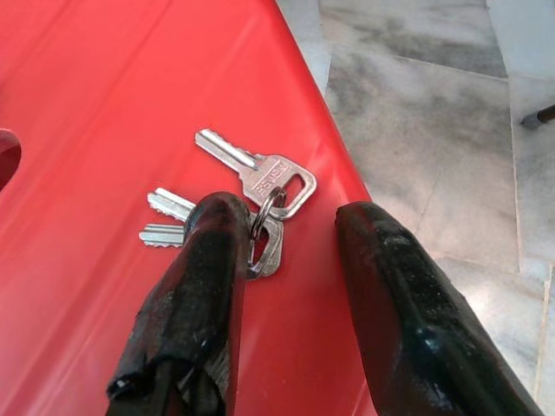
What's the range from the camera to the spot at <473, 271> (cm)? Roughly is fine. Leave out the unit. 53
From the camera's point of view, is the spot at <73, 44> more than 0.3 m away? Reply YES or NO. NO.
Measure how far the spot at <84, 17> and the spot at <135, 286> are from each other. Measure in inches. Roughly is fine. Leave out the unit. 5
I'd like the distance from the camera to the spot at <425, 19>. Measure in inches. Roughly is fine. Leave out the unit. 27
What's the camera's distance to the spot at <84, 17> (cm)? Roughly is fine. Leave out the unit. 15
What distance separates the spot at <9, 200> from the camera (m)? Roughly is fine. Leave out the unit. 0.12
